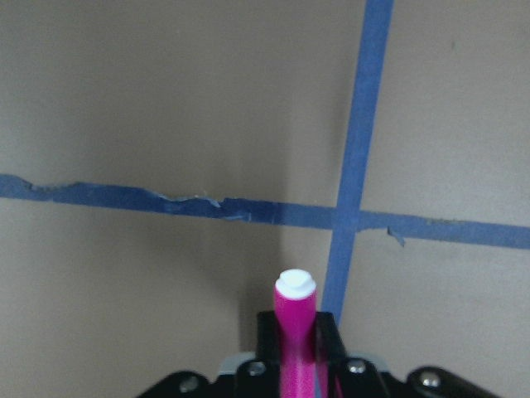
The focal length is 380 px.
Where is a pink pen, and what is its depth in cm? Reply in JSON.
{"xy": [295, 307], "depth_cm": 14.0}
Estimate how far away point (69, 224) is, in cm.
15.9
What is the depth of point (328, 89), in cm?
14.4
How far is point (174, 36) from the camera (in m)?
0.14
